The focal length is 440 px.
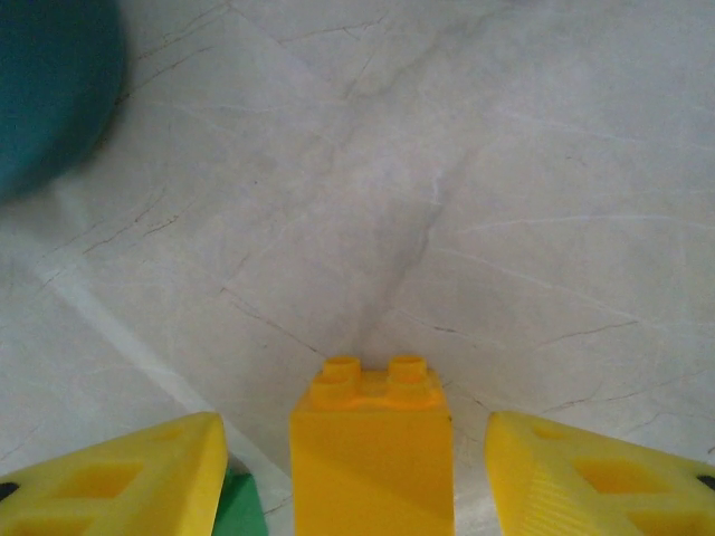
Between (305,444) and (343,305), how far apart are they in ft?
0.131

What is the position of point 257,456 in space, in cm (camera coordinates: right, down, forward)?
(-2.6, 5.1, 12.0)

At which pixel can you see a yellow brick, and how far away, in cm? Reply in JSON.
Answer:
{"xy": [372, 447], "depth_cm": 8.4}

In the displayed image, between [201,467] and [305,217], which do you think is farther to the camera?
[305,217]

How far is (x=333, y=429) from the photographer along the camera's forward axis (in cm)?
8.4

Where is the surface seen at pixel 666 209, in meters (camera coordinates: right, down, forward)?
(0.077, -0.015, 0.106)

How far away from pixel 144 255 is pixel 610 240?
0.122 m

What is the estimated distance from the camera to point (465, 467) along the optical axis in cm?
11.4

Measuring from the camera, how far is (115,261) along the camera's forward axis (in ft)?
0.400

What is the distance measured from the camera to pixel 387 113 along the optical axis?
112mm

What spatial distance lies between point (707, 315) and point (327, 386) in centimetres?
9.4

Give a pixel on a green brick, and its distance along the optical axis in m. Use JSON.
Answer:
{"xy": [240, 507], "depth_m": 0.110}

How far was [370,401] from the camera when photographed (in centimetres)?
8.9

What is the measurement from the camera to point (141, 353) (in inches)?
4.81

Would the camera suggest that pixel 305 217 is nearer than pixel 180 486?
No

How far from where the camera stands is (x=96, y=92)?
10.4 cm

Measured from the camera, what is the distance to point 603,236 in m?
0.108

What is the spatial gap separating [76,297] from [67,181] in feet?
0.108
